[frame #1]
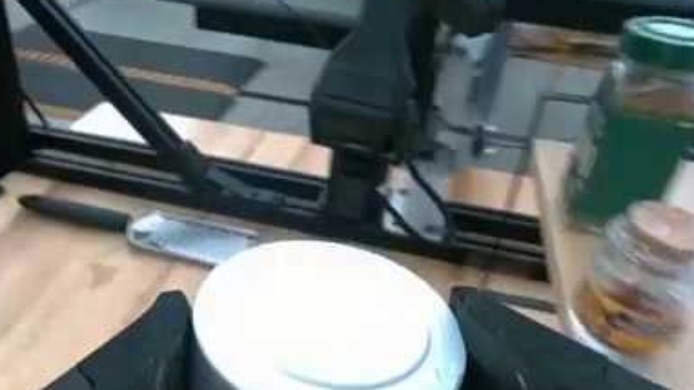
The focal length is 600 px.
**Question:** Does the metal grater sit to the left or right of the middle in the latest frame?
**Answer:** left

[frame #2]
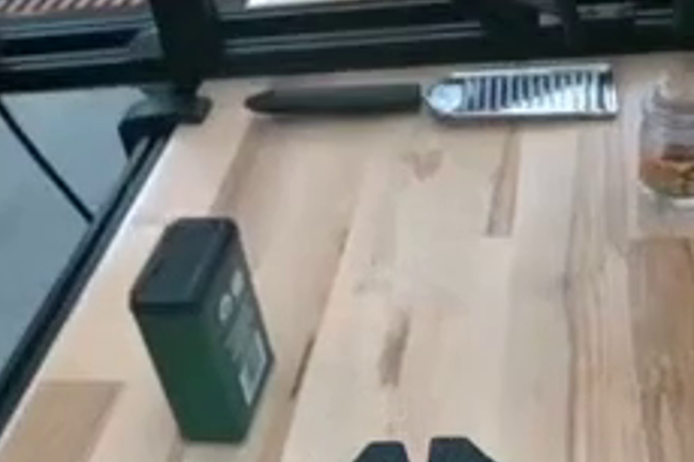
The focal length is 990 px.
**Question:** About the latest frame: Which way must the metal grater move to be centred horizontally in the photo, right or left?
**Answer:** left

